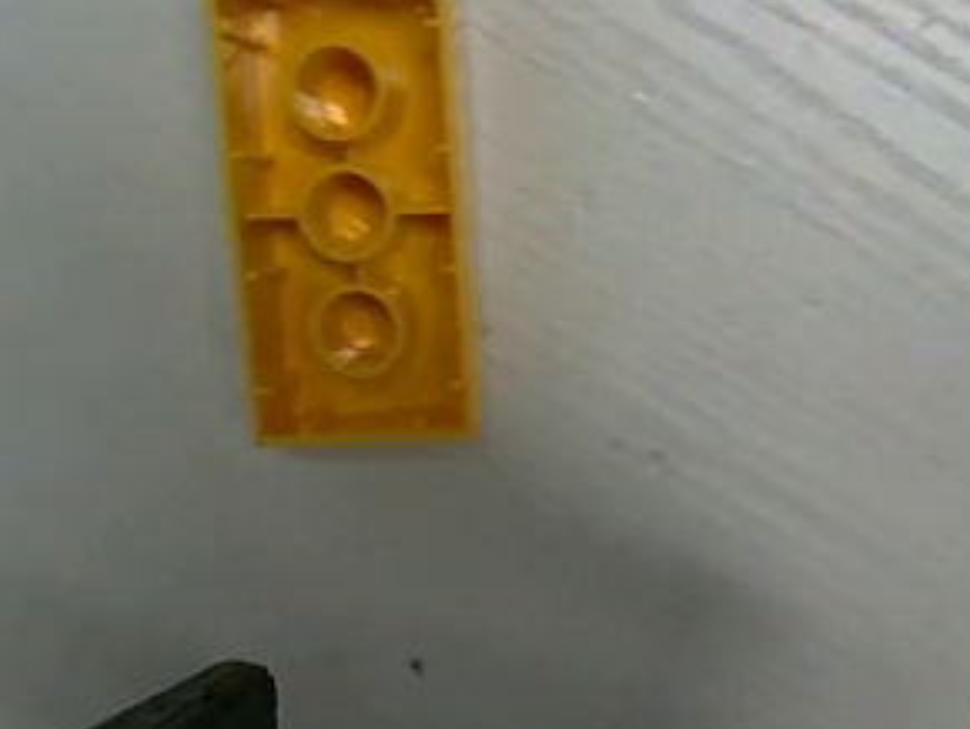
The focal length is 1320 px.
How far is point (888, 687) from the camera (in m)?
0.23
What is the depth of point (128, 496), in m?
0.21
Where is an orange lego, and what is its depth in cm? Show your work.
Pixel: (329, 51)
Edges: (231, 213), (461, 191)
Span in pixels = √((461 - 231)² + (213 - 191)²) = 231 px
Actual span ≈ 3.1 cm
Distance from the camera = focal length × actual span / span in pixels = 1320 × 3.1 / 231 = 17.7 cm
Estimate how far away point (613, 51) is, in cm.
19.6
